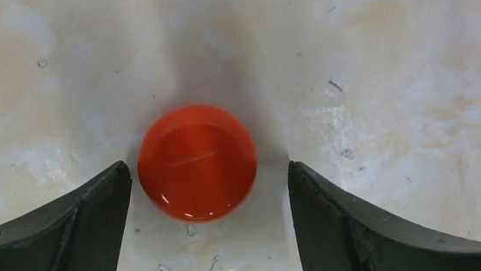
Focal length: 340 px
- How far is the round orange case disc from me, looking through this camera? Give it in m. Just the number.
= 0.139
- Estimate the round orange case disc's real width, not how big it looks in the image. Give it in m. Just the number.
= 0.050
